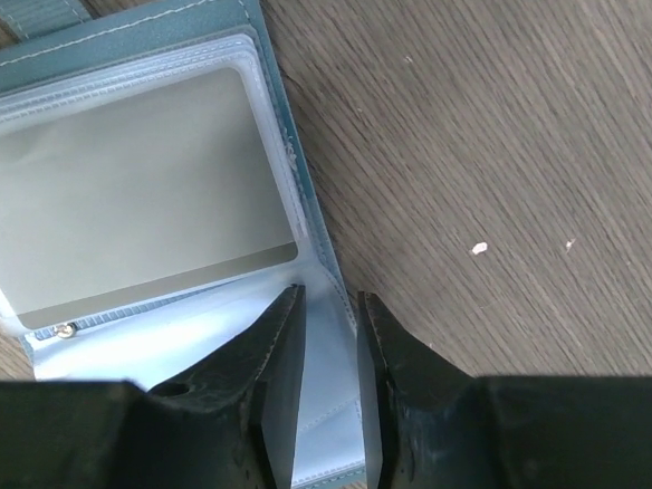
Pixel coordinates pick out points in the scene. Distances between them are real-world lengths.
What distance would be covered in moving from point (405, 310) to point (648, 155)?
8.8 centimetres

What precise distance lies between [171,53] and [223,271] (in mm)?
61

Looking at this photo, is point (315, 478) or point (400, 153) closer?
point (400, 153)

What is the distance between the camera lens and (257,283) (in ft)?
0.48

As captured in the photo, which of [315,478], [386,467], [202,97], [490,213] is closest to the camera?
[386,467]

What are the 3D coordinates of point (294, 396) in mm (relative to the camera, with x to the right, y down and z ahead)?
(-8, 41, 129)

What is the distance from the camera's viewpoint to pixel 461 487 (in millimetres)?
43

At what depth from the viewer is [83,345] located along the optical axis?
15.0cm

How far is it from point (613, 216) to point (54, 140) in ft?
0.54

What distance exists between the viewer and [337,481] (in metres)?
0.18

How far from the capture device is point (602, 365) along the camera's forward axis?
0.17m

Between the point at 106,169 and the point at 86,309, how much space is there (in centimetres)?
4.4

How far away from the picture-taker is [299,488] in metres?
0.18

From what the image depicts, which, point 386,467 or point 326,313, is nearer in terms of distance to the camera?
point 386,467

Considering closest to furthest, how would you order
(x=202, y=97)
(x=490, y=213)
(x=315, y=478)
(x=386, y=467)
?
(x=386, y=467)
(x=202, y=97)
(x=490, y=213)
(x=315, y=478)

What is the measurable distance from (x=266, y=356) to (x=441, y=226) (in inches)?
3.13

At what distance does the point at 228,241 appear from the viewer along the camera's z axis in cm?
14.0

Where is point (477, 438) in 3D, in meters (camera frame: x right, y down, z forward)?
(0.012, 0.015, 0.037)

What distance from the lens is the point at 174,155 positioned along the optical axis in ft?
0.43

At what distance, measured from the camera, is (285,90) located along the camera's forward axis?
13.3 cm

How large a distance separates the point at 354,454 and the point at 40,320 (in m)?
0.11

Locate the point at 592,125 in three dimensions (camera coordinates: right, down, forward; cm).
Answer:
(7.9, -3.5, 14.0)
